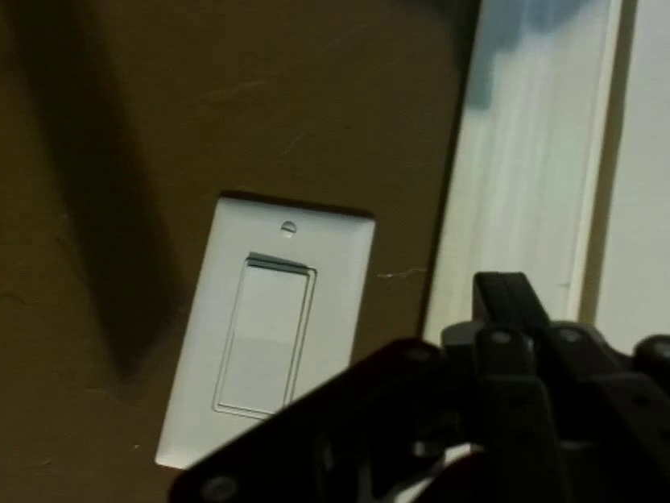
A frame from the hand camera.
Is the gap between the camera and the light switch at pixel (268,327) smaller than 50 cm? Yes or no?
yes

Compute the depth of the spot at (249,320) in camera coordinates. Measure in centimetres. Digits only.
27

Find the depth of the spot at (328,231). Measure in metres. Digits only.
0.27

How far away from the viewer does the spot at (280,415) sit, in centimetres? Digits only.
10

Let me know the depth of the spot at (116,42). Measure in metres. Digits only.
0.32

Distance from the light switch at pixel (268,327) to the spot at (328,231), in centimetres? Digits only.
5

